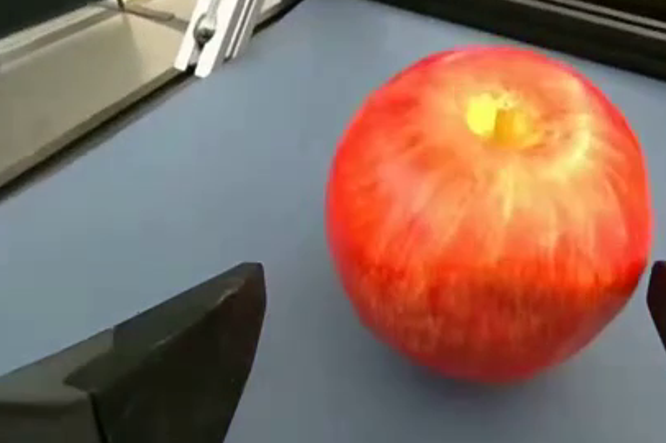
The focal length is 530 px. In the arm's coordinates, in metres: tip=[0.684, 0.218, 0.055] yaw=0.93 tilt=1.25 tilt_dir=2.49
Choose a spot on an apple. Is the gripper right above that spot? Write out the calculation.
Apple: at (486, 205)
Spot straight below the gripper: (455, 280)
Offset right in the image: about 0.002 m
Offset up in the image: about -0.005 m (as if seen from straight overhead; perspective puts the point's pixel above the landing spot)
Image right, in the arm's axes = (cos(yaw), sin(yaw)) = (cos(0.93), sin(0.93)) = (0.598, 0.802)
Image up, in the arm's axes = (-sin(yaw), cos(yaw)) = (-0.802, 0.598)
Move = offset right * image right + offset up * image up = 0.002 * (0.598, 0.802) + (-0.005) * (-0.802, 0.598) = (0.005, -0.001) m
Goal = tip + move = (0.684, 0.218) + (0.005, -0.001) = (0.689, 0.217) m
Length of the move = sqrt(0.005^2 + (-0.001)^2) = 0.005 m
Lined up (within 0.02 m)? 0.005 < 0.02, so yes
